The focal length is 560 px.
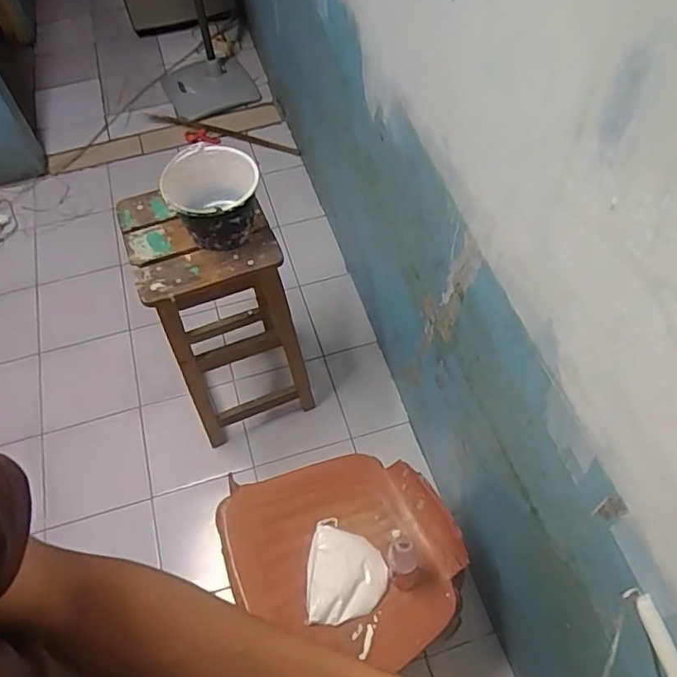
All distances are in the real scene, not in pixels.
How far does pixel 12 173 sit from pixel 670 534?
93.88 inches

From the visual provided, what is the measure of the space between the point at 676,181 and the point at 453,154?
50.0cm

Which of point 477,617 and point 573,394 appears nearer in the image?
point 573,394

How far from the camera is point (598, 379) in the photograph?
69.5 centimetres

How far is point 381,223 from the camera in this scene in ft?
5.421

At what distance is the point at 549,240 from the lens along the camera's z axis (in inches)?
29.07

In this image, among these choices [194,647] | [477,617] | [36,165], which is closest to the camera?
[194,647]

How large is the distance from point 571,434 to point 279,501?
0.625 metres

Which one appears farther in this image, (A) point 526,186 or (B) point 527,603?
(B) point 527,603

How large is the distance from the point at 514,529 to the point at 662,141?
836 millimetres

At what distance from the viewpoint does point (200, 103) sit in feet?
8.655

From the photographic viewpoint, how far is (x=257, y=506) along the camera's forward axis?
1.165 m

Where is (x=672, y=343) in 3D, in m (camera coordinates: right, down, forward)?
(0.334, 0.005, 0.564)

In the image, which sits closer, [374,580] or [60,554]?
[60,554]

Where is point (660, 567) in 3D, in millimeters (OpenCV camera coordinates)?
(383, 273, 672)

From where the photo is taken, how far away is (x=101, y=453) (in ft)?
5.548

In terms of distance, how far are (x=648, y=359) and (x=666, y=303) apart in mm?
76

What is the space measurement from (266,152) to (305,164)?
18.3 cm

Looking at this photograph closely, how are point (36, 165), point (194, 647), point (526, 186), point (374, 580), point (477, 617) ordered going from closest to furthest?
point (194, 647) < point (526, 186) < point (374, 580) < point (477, 617) < point (36, 165)

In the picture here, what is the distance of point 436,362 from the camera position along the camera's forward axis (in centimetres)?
133.9

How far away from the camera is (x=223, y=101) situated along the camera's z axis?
2610 mm

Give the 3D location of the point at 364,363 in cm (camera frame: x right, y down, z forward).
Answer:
(8.5, 8.3, 184.1)

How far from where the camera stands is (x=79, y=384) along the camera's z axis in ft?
5.796
